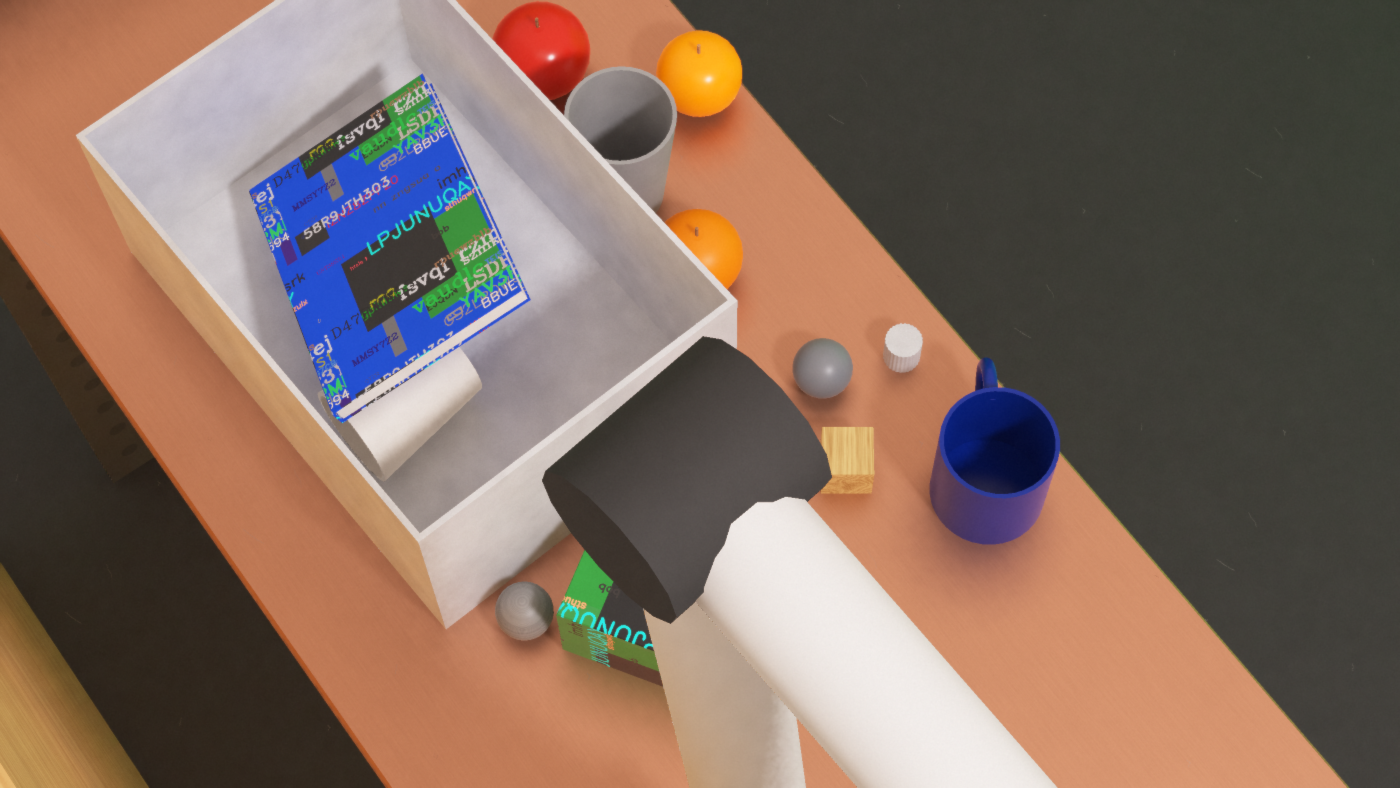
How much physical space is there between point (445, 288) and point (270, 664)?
1068mm

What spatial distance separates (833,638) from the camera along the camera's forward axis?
92.4 cm

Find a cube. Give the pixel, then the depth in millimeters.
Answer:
(849,459), 1722 millimeters

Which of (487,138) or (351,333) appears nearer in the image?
(351,333)

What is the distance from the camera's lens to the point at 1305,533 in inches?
106.29

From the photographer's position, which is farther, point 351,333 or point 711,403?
point 351,333

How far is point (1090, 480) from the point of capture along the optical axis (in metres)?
2.727

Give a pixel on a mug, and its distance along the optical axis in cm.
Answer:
(993,460), 175.5 cm

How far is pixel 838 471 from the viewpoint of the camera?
1.719 metres

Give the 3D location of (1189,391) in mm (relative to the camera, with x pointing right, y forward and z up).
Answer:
(542, 2769, 3)

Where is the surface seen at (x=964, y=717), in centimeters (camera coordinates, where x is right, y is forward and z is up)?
(9.9, 93.1, -12.0)

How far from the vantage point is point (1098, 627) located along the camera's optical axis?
1.709 meters

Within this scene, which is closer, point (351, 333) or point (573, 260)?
point (351, 333)

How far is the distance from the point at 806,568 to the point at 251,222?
3.281 feet

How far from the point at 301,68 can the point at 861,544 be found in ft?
1.728

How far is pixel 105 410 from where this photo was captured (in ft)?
8.525

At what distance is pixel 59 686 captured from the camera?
2.107 meters

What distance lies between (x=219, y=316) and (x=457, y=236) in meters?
0.169

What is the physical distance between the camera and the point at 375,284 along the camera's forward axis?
5.622 ft
